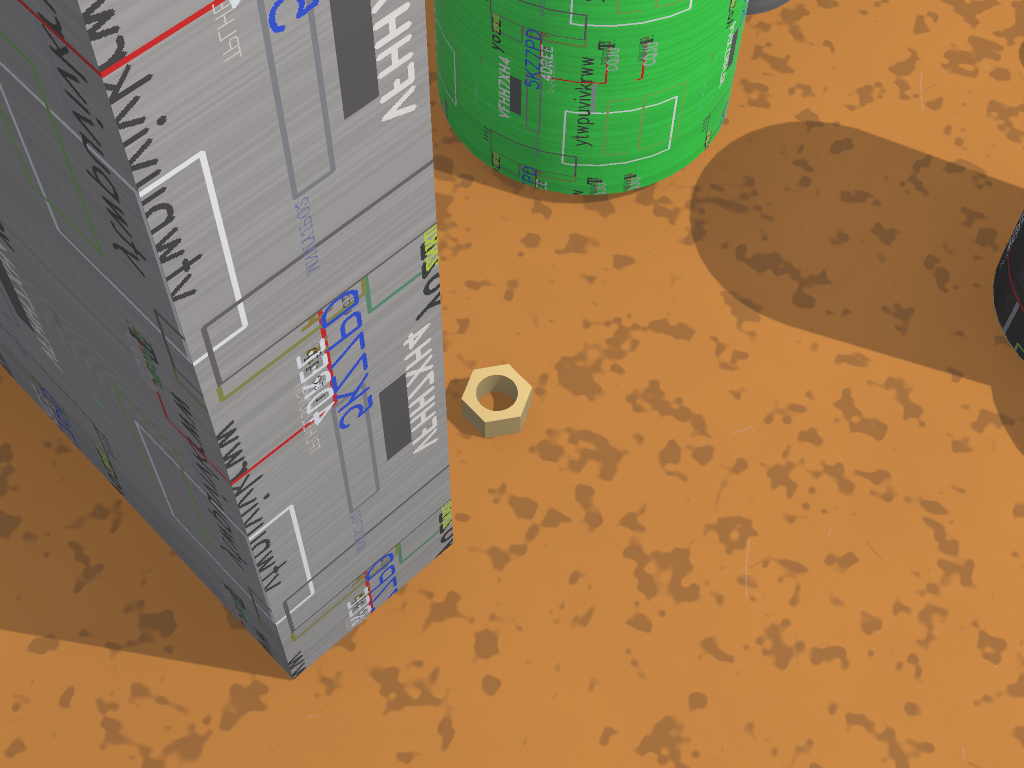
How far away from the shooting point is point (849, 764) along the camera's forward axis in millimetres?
354

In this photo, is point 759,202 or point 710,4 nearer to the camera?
point 710,4

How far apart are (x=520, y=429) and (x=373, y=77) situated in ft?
0.595

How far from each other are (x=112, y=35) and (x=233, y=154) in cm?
3.4

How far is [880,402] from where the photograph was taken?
1.325 ft

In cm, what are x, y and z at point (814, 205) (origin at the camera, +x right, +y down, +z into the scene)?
(8.6, -5.1, 43.7)

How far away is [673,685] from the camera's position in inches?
14.30

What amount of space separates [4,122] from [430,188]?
0.069 meters

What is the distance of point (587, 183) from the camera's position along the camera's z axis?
0.427 meters

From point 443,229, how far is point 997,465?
0.532 ft

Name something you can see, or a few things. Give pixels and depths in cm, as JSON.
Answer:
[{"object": "nut", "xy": [496, 383], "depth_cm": 40.1}]

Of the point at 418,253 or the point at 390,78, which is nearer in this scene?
the point at 390,78

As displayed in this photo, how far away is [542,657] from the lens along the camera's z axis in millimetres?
366

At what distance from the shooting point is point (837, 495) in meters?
0.390

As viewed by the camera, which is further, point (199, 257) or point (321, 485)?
point (321, 485)

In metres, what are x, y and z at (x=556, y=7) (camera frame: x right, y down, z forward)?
(0.011, -0.091, 0.371)

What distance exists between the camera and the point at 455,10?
0.397 metres

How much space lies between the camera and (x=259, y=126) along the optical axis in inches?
8.42
